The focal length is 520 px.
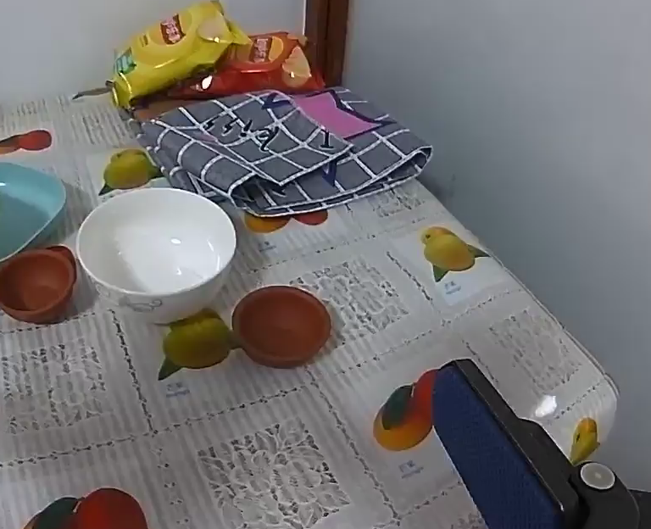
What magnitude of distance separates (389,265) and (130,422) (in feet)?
0.85

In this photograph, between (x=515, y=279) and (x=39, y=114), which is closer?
(x=515, y=279)

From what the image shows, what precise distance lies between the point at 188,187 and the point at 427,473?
13.17 inches

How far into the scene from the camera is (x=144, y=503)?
29.1cm

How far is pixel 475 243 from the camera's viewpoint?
51.3cm

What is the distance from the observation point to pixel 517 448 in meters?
0.09

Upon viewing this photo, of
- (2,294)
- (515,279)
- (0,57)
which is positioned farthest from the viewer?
(0,57)

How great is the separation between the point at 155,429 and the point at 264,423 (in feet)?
0.24

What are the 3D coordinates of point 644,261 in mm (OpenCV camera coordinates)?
(339, 6, 476)

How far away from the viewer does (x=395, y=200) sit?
54.6cm

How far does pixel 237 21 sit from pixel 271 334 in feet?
1.87

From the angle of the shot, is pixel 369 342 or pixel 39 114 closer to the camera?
pixel 369 342

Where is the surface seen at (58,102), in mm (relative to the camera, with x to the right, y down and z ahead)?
(-365, -224, 628)

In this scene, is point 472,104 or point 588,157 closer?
point 588,157

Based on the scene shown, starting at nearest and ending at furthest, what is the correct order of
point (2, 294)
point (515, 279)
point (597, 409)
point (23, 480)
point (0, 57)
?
point (23, 480) < point (2, 294) < point (597, 409) < point (515, 279) < point (0, 57)

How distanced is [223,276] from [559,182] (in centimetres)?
39.8

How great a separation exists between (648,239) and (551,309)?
0.563 feet

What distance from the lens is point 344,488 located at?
322 millimetres

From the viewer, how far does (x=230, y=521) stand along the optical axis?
29.4cm

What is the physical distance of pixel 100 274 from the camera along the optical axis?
1.220ft

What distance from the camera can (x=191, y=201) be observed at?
0.42 metres

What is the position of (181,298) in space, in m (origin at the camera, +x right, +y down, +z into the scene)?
(-0.098, 0.025, 0.351)

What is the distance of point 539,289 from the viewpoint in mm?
624
